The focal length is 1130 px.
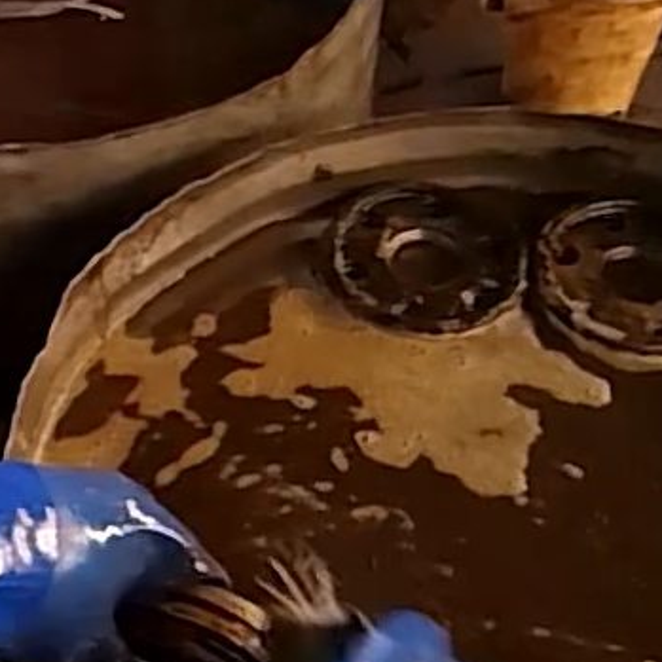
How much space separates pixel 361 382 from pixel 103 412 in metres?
0.142

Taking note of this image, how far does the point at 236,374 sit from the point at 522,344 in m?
0.161

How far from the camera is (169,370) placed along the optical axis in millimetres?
619

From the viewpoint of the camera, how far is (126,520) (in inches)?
17.72

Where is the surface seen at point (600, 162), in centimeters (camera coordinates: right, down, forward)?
(16.0, -9.9, 69.9)

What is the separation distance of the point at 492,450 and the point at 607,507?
2.53 inches

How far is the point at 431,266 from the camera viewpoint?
672 millimetres

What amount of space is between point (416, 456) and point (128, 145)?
247 millimetres

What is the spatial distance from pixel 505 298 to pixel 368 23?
23.0cm

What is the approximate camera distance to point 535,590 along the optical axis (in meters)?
0.545

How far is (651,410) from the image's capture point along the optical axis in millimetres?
622

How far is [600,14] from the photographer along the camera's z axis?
3.352 ft

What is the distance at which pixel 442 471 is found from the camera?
0.587m

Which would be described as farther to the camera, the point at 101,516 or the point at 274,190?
the point at 274,190

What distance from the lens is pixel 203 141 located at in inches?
27.12

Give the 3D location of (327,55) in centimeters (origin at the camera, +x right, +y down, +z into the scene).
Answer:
(-0.4, -17.1, 72.4)

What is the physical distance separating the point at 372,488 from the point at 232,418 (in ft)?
0.280

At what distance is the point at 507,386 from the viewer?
2.037ft

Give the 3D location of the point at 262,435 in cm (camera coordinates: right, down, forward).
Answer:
(-3.7, 5.6, 59.5)
